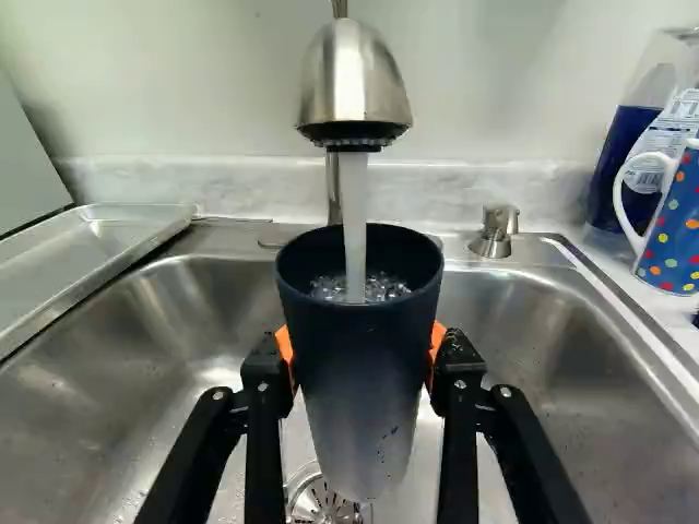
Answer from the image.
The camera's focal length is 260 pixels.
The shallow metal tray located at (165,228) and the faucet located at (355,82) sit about 38 cm from each other.
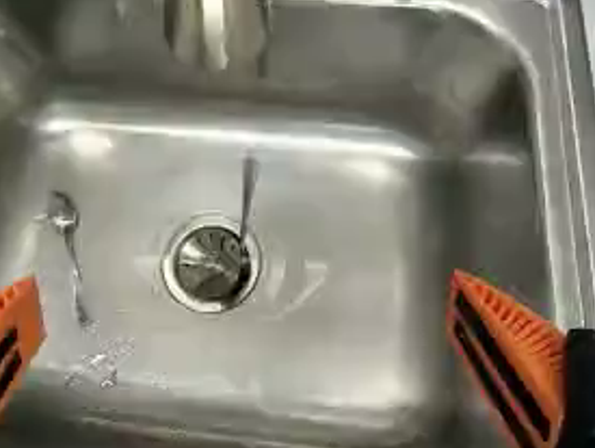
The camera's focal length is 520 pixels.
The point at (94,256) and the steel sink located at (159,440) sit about 21 cm from each other.
